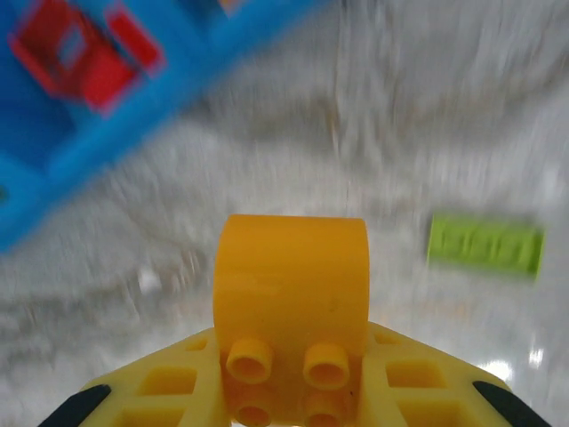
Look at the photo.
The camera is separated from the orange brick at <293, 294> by 3 in.
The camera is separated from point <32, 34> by 11 in.
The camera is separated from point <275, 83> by 10 in.
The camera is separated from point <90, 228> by 12 in.
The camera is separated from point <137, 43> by 11 in.
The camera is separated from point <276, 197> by 10 in.
